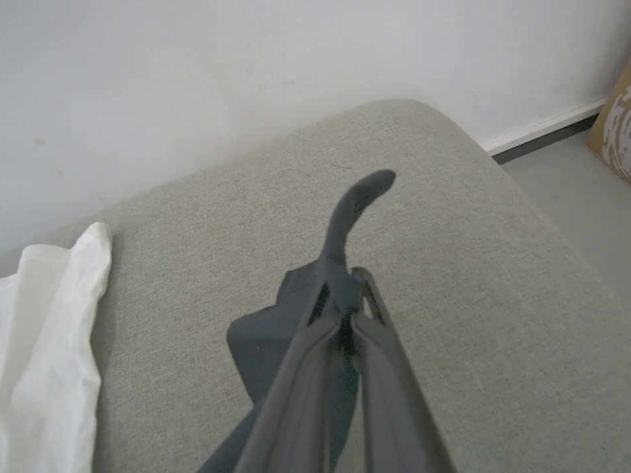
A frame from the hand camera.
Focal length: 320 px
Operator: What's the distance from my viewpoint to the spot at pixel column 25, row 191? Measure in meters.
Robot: 0.458 m.
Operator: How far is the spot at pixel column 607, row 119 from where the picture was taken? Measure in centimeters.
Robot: 56.1 cm.
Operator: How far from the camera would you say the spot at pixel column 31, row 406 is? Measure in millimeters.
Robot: 241 mm.
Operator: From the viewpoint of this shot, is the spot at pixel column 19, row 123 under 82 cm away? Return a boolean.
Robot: True
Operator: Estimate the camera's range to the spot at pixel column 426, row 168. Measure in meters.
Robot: 0.287 m.
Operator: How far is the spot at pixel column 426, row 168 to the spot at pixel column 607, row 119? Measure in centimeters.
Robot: 56.3 cm.
